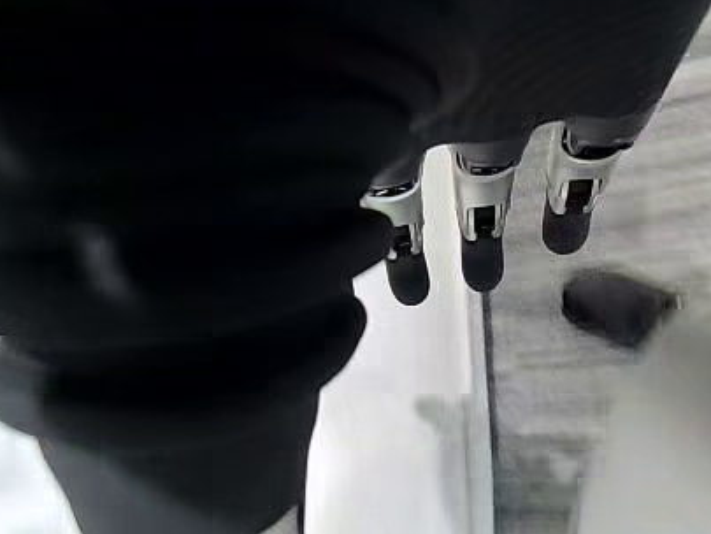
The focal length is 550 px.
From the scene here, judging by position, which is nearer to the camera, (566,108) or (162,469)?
(162,469)

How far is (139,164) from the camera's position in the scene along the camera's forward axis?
48mm

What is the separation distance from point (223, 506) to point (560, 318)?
1.773ft

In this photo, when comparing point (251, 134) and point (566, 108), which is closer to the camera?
point (251, 134)

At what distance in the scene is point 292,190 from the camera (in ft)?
0.18

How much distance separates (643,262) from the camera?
58.5 centimetres

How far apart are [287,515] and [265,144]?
40 mm

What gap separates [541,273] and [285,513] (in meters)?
0.53

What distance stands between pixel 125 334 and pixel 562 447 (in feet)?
1.86

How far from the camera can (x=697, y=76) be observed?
60.2 centimetres

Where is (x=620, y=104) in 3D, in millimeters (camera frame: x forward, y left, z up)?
(93, -44, 27)

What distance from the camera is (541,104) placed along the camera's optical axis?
3.49 inches

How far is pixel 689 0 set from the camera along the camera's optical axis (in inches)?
2.92

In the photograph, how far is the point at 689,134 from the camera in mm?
593

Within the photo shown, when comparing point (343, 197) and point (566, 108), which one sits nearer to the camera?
point (343, 197)

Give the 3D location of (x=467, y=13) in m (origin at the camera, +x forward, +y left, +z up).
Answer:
(0.064, -0.013, 0.028)

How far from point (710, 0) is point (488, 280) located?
107mm

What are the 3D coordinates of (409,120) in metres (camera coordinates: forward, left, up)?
(0.070, -0.007, 0.018)

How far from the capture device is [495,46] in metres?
0.07

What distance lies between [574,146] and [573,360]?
44.9cm

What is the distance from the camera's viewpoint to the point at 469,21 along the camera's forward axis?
0.07 m
